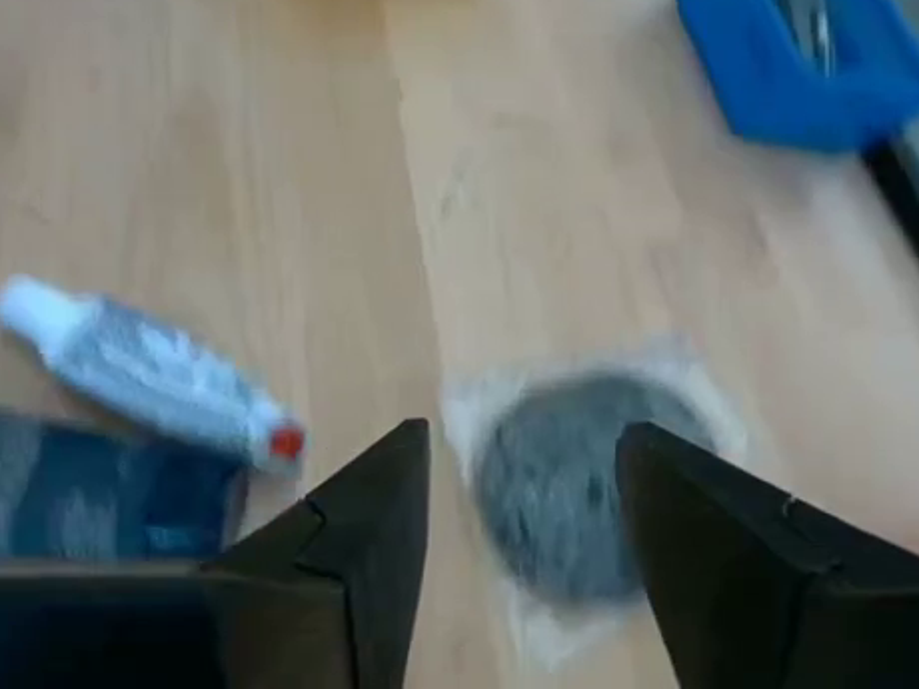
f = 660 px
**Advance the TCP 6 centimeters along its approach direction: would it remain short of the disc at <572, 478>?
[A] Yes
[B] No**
[A] Yes

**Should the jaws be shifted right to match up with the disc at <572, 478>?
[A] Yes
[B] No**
[A] Yes

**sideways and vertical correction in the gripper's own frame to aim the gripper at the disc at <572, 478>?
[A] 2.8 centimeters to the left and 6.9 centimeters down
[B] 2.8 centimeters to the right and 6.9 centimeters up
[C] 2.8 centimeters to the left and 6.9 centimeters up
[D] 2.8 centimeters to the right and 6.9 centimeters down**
[D] 2.8 centimeters to the right and 6.9 centimeters down

